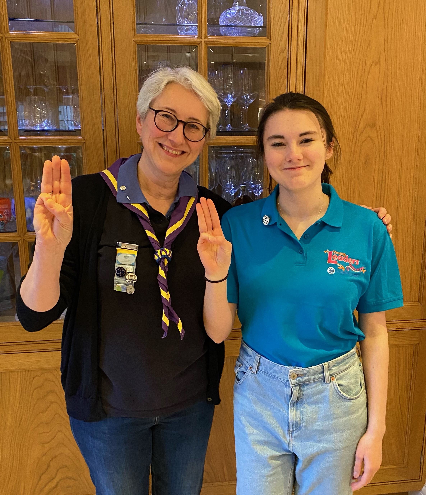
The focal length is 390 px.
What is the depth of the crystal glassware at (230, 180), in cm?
168.1
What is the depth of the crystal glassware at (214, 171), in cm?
166.5
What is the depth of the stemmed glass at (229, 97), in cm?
162.8
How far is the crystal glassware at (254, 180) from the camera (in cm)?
167.9
